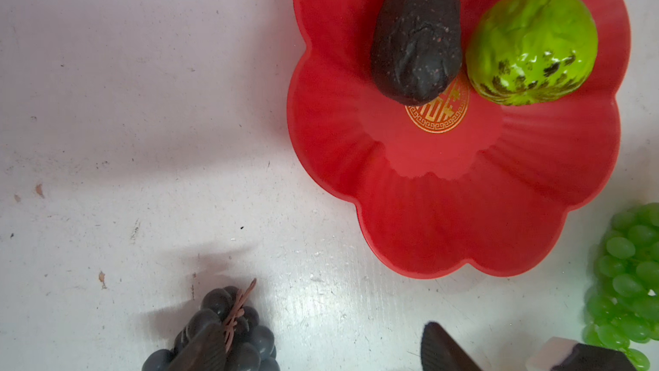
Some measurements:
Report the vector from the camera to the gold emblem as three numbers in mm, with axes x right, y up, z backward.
[92, 45, -234]

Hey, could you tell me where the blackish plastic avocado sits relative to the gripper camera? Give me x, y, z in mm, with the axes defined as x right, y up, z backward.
[56, 71, -171]

